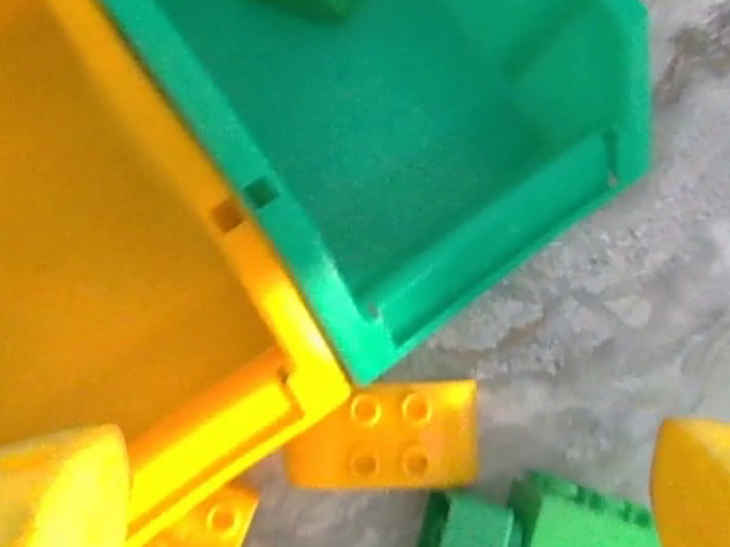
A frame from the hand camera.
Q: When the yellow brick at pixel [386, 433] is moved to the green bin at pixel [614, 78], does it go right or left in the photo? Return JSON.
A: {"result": "right"}
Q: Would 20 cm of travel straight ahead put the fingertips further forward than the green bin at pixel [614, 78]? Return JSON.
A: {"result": true}
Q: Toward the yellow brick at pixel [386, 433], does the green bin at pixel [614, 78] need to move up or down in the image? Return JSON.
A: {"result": "down"}
